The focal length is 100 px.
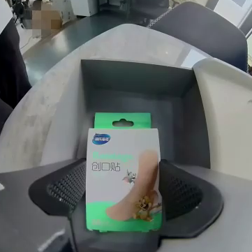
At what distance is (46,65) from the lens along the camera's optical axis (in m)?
1.076

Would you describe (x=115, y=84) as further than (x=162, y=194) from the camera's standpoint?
Yes

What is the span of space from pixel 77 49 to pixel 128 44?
112 millimetres

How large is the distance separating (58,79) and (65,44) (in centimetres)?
177.4

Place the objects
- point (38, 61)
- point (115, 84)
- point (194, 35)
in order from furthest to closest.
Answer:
point (38, 61) > point (194, 35) > point (115, 84)

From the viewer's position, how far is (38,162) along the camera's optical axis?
0.116 meters

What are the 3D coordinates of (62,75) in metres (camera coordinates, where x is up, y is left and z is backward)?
(0.085, 0.112, -0.152)

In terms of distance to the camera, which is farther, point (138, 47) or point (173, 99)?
point (138, 47)

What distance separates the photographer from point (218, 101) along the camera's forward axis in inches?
2.69

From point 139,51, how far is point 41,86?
198 millimetres

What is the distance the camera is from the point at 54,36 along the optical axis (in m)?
1.260

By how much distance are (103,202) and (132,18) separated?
242.5cm

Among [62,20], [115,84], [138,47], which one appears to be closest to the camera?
[115,84]

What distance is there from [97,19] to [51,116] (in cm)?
245.7

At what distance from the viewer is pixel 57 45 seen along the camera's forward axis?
1183 mm

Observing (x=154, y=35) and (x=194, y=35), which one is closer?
(x=154, y=35)

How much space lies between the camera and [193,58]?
0.181 m

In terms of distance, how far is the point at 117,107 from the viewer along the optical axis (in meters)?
0.136

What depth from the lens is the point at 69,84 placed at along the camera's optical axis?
0.089 meters

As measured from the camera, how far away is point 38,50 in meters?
1.164

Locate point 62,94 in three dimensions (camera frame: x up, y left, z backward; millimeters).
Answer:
(48, 101, -143)

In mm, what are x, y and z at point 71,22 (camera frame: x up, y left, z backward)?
(2103, 1154, -1393)

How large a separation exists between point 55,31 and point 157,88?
2560 millimetres
